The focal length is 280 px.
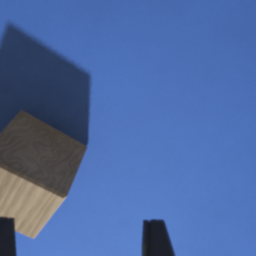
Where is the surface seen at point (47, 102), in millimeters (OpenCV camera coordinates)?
(-46, -15, 167)

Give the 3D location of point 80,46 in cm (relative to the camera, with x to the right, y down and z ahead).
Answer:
(-2.4, -4.2, 14.6)

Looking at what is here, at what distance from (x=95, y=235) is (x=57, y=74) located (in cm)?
13.9

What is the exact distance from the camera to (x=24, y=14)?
14.1 cm

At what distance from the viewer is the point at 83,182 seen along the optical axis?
199mm

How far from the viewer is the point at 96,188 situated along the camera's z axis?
201 mm

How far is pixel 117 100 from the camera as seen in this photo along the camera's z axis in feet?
0.526

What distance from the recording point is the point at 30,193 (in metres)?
0.145

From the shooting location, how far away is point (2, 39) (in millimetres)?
150

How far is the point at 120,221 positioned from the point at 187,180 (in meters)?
0.066

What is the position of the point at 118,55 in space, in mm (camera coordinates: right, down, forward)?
(-5, -37, 146)

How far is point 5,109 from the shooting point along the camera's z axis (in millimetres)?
174

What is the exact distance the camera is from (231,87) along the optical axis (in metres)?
0.147

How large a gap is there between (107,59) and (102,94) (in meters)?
0.021

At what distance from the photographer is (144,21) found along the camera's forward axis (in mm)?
135
